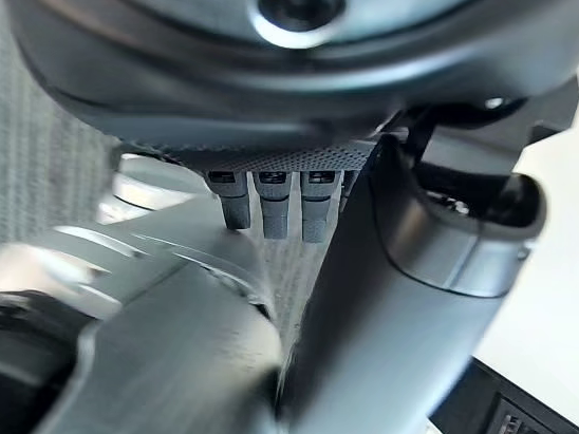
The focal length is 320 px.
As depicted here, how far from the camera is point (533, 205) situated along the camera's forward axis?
0.178 feet

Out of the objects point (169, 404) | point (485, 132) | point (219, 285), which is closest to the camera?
point (485, 132)

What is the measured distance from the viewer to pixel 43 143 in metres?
0.505

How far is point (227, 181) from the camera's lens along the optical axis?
0.123 meters

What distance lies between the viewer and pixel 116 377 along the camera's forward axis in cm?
9.2

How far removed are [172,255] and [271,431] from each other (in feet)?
0.222

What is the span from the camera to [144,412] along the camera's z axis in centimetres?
7.3

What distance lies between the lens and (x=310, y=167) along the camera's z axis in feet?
0.324

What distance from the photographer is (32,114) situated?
491 millimetres

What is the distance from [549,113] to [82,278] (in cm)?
12.0

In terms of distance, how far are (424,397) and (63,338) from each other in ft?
0.286

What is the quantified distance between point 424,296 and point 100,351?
8.9cm

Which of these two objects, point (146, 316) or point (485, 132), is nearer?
point (485, 132)

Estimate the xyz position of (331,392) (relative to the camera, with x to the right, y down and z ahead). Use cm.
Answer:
(0.9, 4.0, 7.0)

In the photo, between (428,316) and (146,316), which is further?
(146,316)

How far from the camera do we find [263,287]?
0.442 ft

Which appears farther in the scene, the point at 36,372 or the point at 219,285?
the point at 219,285

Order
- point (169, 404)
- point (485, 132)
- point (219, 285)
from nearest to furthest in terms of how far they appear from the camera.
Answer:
1. point (485, 132)
2. point (169, 404)
3. point (219, 285)

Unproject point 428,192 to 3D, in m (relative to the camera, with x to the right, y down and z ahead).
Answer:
(0.026, -0.004, 0.060)

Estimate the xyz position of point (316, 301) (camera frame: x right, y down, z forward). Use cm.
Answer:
(0.6, 1.9, 7.2)

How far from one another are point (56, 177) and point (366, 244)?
0.604 m

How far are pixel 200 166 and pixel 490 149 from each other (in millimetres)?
74

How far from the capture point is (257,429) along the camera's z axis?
8.9 centimetres
